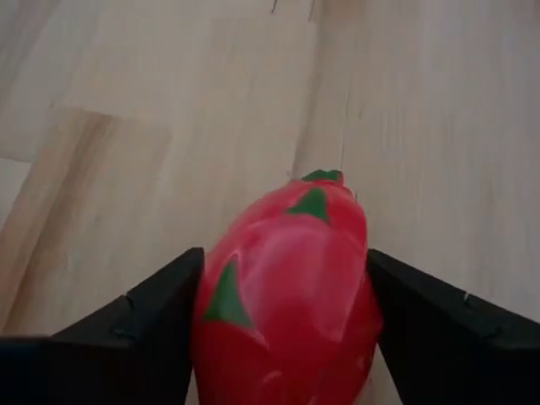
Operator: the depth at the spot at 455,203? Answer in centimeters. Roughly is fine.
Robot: 14 cm.
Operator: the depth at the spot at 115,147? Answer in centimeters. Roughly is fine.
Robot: 13 cm.
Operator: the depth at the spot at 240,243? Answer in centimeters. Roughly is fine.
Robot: 8 cm.
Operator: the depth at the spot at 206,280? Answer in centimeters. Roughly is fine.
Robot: 9 cm.
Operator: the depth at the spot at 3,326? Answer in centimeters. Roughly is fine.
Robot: 10 cm.
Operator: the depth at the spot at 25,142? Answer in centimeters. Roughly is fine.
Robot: 13 cm.
